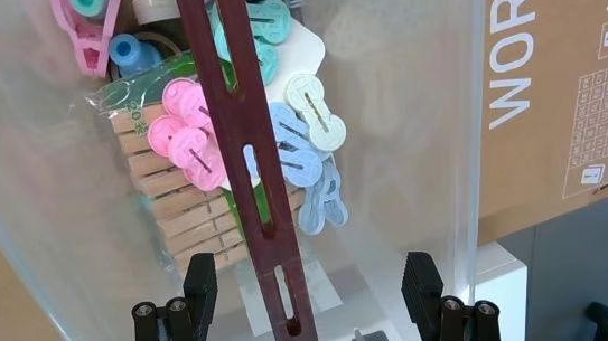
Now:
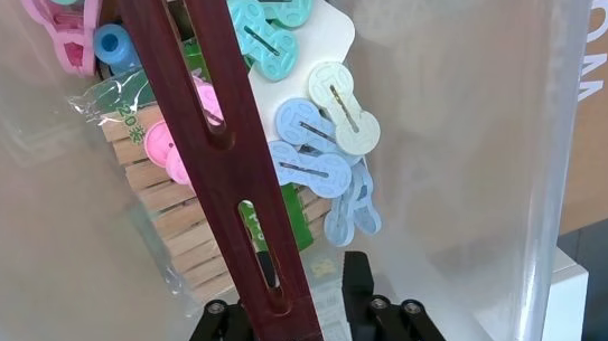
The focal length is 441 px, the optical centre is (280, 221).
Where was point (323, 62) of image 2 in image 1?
[298, 73]
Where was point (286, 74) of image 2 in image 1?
[268, 81]
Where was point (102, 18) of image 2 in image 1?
[116, 29]
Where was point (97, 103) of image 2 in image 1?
[109, 99]
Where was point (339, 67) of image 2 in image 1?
[312, 78]
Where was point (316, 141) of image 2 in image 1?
[293, 139]
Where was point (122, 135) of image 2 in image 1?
[128, 128]
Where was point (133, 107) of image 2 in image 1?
[140, 104]
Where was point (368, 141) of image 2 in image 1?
[337, 139]
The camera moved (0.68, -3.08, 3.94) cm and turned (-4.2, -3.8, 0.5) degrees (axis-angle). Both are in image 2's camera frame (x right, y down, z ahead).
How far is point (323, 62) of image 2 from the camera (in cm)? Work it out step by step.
Match in image 1: (298, 73)
Lens distortion: small
Corrected for the turn = (298, 73) rotated by (4.2, 3.8, -0.5) degrees = (327, 35)
Disparity in y = 35 - 62 = -27 px
Pixels from centre = 35 - 221 = -186 px
Depth = (focal length × move down - pixels from centre × move ahead) / disparity = (441 × (-3.08) - (-186) × 3.94) / (-27) = (-1358.28 - (-732.84)) / (-27) = -625.44 / (-27) = 23.2 cm
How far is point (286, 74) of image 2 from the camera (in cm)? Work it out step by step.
Match in image 1: (268, 81)
Lens distortion: small
Corrected for the turn = (268, 81) rotated by (4.2, 3.8, -0.5) degrees = (296, 44)
Disparity in y = 44 - 74 = -30 px
Pixels from centre = 44 - 221 = -177 px
Depth = (focal length × move down - pixels from centre × move ahead) / disparity = (441 × (-3.08) - (-177) × 3.94) / (-30) = (-1358.28 - (-697.38)) / (-30) = -660.9 / (-30) = 22.0 cm
